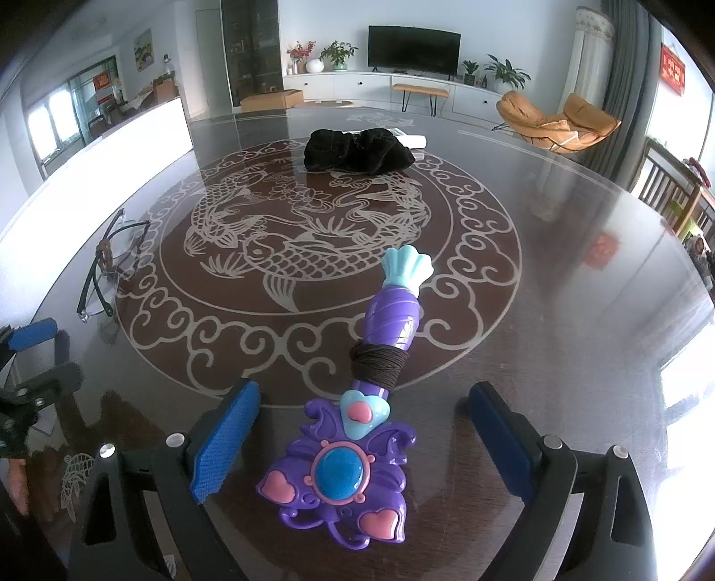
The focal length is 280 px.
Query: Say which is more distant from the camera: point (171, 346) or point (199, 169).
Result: point (199, 169)
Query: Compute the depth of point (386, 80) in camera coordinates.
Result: ~1.979 m
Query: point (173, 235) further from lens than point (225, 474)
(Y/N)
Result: Y
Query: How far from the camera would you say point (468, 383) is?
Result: ~0.120 m
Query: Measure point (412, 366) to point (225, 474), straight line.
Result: ~0.093 m
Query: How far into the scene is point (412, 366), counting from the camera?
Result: ~0.125 m
